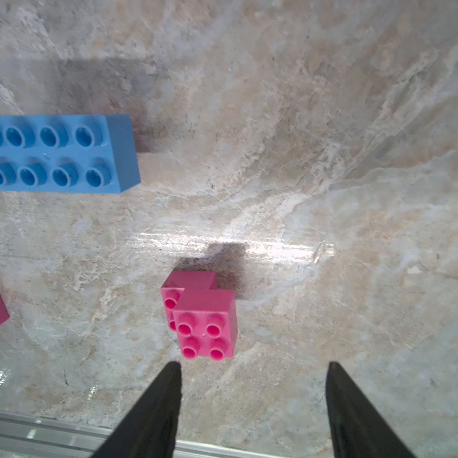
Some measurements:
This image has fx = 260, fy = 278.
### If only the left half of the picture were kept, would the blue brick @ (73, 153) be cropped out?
no

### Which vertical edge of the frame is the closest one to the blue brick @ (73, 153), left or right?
left

